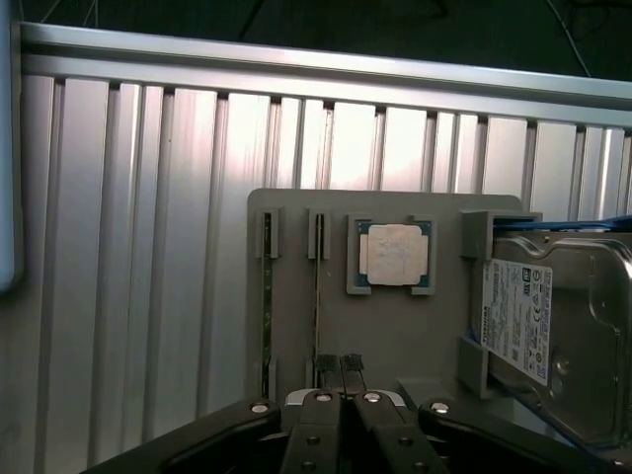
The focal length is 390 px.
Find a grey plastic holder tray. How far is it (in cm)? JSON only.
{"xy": [395, 331], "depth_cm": 29.1}
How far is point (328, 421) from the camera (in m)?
0.092
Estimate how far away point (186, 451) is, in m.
0.081
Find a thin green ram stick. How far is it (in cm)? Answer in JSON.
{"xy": [317, 296], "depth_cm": 28.1}
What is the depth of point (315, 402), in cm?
10.3
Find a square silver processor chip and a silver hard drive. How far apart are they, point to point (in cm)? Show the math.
Square silver processor chip: at (393, 254), depth ≈ 27.7 cm
Silver hard drive: at (548, 326), depth ≈ 19.8 cm
Gap across the image ≈ 7.3 cm
Depth gap = 27.7 − 19.8 = 7.9 cm
Total distance = √(gap across the image² + depth gap²) = √(7.3² + 7.9²) = 10.8 cm
